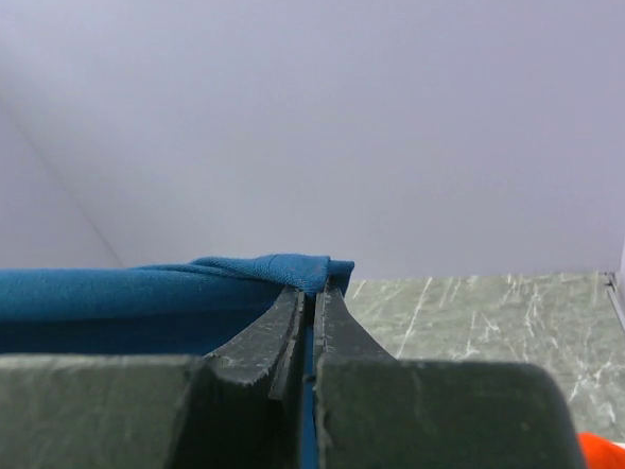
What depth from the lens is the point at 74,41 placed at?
772mm

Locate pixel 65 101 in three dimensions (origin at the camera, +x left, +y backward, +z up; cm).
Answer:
(50.4, -86.1, 27.2)

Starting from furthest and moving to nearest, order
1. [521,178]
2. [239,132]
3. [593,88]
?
[239,132], [521,178], [593,88]

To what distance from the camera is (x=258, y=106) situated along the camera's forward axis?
2.496 feet

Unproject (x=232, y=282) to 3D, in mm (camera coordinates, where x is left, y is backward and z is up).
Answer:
(33, -175, -20)

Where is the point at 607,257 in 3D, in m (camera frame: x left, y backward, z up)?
(-0.569, -0.776, -0.044)

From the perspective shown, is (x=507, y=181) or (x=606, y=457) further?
(x=507, y=181)

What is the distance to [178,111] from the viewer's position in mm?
810

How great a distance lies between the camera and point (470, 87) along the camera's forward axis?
0.647 meters

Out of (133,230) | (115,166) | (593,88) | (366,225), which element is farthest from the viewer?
(133,230)

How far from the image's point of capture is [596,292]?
755mm

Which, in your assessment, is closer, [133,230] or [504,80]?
[504,80]

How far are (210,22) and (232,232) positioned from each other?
0.450 m

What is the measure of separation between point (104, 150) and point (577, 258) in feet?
3.303

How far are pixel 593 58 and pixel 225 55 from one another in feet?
1.887

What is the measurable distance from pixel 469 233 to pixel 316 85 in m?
0.413

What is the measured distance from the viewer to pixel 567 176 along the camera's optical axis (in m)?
0.698

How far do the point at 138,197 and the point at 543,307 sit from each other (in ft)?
2.938

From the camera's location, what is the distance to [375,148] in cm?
75.4

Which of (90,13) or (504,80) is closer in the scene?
(504,80)

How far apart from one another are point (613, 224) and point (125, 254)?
111.7 centimetres

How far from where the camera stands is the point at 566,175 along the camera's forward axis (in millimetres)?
699

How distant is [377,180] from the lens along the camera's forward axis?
2.612 ft
